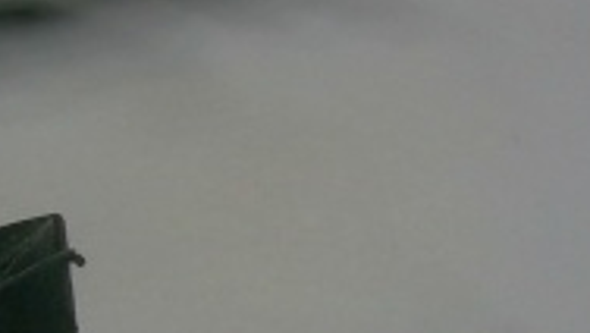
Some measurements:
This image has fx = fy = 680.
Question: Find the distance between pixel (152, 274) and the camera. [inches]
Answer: 8.4 inches

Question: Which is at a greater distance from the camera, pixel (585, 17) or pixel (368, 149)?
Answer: Pixel (585, 17)

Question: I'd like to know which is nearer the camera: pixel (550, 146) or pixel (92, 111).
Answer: Pixel (550, 146)

